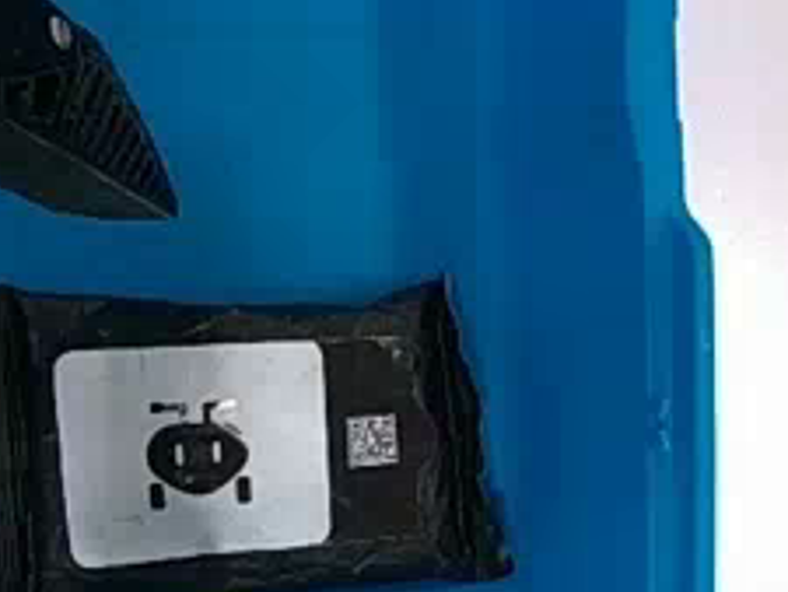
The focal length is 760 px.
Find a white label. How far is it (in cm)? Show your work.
Location: (190, 422)
Edges: (63, 460), (326, 446)
Size in pixels = √((326 − 63)² + (460 − 446)²) = 263 px
Physical size ≈ 6.8 cm
Distance from the camera = focal length × physical size / size in pixels = 760 × 6.8 / 263 = 19.7 cm
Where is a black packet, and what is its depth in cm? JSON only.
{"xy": [229, 457], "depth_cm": 20.7}
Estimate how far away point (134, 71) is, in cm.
20.9
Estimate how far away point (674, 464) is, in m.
0.194
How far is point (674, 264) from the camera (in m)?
0.193
